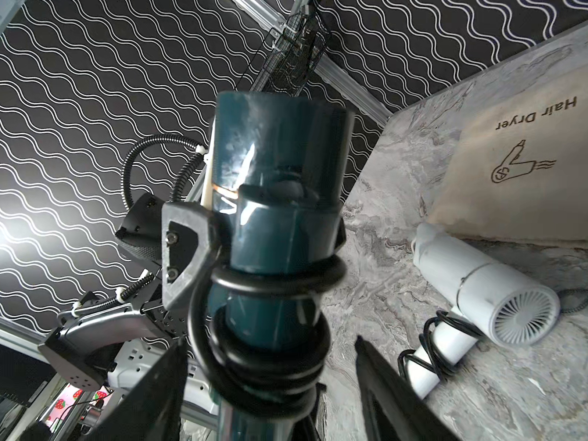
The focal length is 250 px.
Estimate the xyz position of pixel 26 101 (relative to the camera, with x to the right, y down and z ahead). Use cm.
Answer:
(-64.8, -26.8, 53.5)

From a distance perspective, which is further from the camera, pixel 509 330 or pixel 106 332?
pixel 106 332

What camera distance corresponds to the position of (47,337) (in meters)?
0.315

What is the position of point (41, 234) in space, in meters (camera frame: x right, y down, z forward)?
(-0.628, 0.033, 0.560)

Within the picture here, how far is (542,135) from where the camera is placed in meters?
0.356

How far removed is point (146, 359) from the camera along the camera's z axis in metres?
0.393

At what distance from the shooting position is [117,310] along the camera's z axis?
306 millimetres

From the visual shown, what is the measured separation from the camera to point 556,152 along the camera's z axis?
0.328 meters

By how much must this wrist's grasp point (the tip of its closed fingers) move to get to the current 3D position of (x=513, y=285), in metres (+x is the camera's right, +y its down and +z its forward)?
(0.211, 0.007, 0.153)

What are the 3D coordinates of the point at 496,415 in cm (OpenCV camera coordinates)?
(19.6, 17.8, 26.2)

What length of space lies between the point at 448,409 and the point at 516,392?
0.233 ft

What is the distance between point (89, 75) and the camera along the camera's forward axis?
1.894 feet

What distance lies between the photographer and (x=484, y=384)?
0.927ft

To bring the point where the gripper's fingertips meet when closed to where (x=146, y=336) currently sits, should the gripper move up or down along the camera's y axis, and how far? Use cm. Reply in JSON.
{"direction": "down", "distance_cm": 9.4}

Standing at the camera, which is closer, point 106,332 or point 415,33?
point 106,332

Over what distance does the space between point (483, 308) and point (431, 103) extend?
0.536m

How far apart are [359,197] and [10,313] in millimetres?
928

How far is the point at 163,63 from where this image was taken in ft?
2.083

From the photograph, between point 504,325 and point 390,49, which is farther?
point 390,49

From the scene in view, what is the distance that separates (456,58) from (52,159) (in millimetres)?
980

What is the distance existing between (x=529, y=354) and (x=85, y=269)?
2.761ft

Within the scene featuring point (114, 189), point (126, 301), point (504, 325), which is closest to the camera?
point (504, 325)

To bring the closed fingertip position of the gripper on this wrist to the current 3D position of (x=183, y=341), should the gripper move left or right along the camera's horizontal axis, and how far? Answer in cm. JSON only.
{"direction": "left", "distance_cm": 3.2}

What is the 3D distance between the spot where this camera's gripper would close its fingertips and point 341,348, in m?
0.429

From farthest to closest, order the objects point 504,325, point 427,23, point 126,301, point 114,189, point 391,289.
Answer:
point 114,189 → point 427,23 → point 391,289 → point 126,301 → point 504,325

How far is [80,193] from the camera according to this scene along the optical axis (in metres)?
0.585

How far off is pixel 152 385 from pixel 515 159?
48.0 cm
